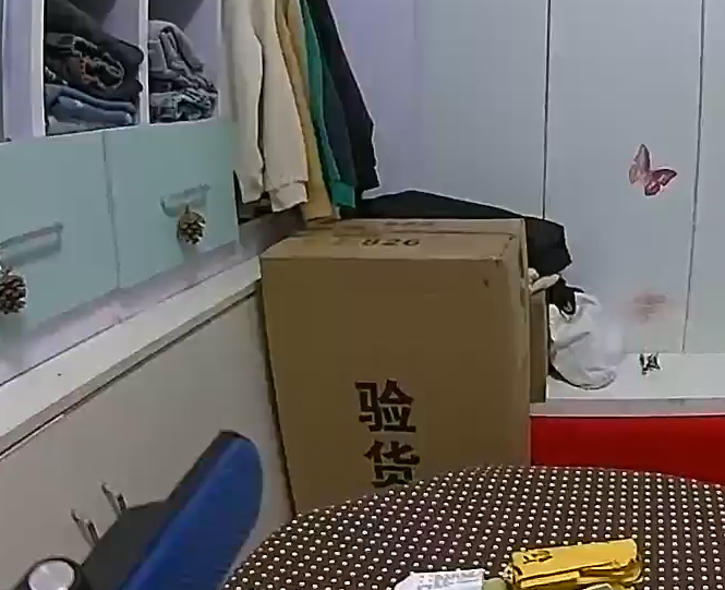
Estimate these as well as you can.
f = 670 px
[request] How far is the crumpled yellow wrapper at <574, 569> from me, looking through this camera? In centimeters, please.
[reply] 41.9 centimeters.
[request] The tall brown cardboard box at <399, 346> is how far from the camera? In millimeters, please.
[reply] 1150 millimeters.
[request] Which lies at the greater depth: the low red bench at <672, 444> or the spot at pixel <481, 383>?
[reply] The low red bench at <672, 444>.
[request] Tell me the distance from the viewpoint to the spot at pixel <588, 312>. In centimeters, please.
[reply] 157.3 centimeters.
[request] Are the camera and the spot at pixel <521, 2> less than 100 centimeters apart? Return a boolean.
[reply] False
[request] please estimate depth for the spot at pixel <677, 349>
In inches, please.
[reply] 66.8 inches.
